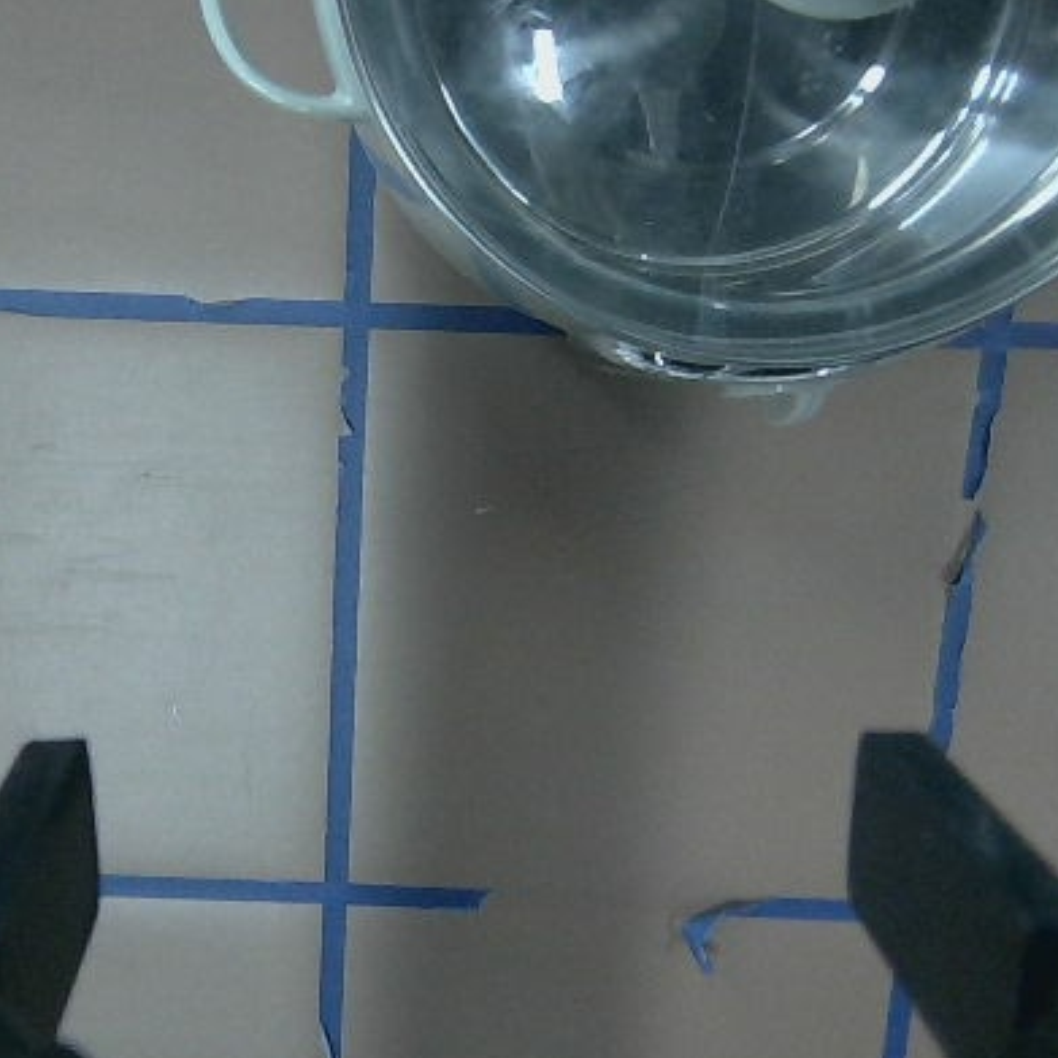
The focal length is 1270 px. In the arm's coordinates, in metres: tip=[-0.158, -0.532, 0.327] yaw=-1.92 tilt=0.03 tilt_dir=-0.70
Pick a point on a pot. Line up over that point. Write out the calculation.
Pot: at (756, 104)
Where the gripper would land: (419, 420)
Offset right in the image ≈ 0.106 m
Offset up in the image ≈ 0.107 m
Image right, in the arm's axes = (cos(yaw), sin(yaw)) = (cos(-1.92), sin(-1.92)) = (-0.342, -0.940)
Image up, in the arm's axes = (-sin(yaw), cos(yaw)) = (0.940, -0.342)
Move = offset right · image right + offset up · image up = 0.106 · (-0.342, -0.940) + 0.107 · (0.940, -0.342) = (0.064, -0.136) m
Goal = tip + move = (-0.158, -0.532) + (0.064, -0.136) = (-0.094, -0.668) m
Distance to move = √(0.064² + (-0.136)²) = 0.150 m
Lined up before moving (within 0.02 m)? 0.150 ≥ 0.02, so no
